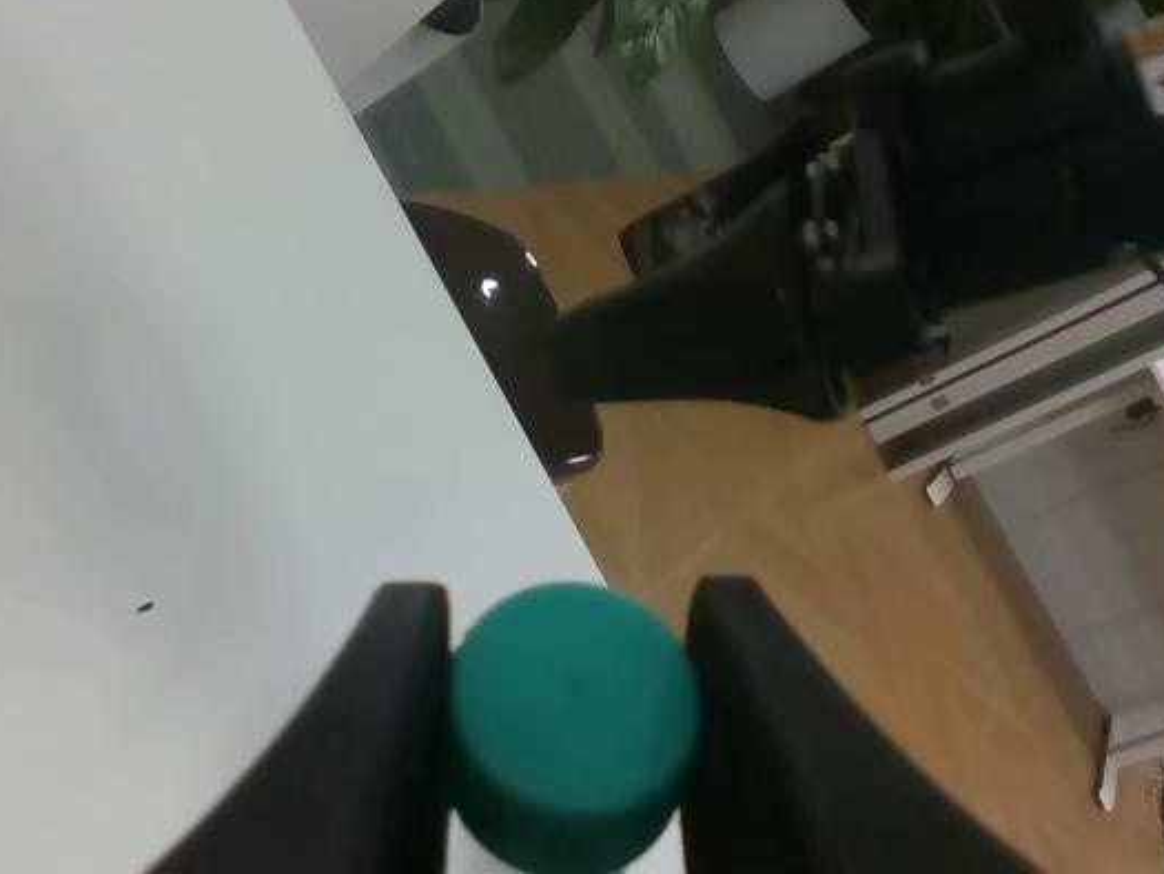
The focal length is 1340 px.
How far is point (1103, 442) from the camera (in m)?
4.070
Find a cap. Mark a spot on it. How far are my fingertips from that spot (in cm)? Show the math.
Where the fingertips would meet: pixel (568, 677), depth ~ 12.4 cm
Cap: pixel (575, 708), depth ~ 10.8 cm
Ahead = object depth - fingertip depth = 10.8 - 12.4 = -1.6 cm
Right of the fingertips ~ 0.0 cm
Down from the fingertips ~ -0.2 cm
Straight-line distance = sqrt(ahead**2 + right**2 + down**2) = sqrt((-1.6)**2 + 0.0**2 + (-0.2)**2) = 1.6 cm
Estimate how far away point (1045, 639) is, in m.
3.896
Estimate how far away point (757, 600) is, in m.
0.115
